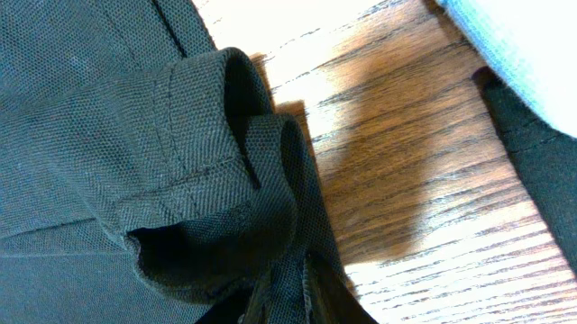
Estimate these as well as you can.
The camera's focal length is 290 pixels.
Query: How far laterally do the gripper fingers have to travel to be aligned with the black fabric at (x=542, y=149)?
Result: right 63 millimeters
Query: Vertical misalignment, gripper frame, to the black fabric at (x=542, y=149): how much and which way?
Result: up 44 millimeters
